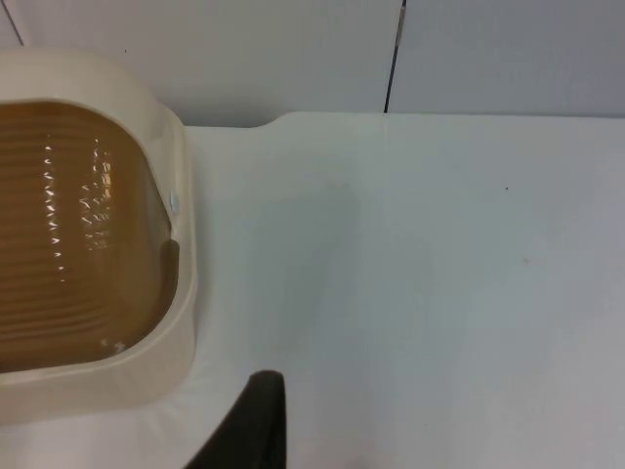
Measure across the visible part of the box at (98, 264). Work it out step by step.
Physical span: about 28.2 cm
Edges: (98, 58), (98, 408)
Span in the image = 408 - 58 = 350 px
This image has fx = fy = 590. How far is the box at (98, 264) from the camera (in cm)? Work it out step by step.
Distance from the camera = focal length * physical span / span in the image = 590 * 28.2 / 350 = 47.5 cm
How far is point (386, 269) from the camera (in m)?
0.60
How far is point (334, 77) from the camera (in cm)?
67.7
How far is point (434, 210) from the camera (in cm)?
63.9
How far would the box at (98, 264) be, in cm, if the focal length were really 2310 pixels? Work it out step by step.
Distance from the camera = focal length * physical span / span in the image = 2310 * 28.2 / 350 = 186.1 cm
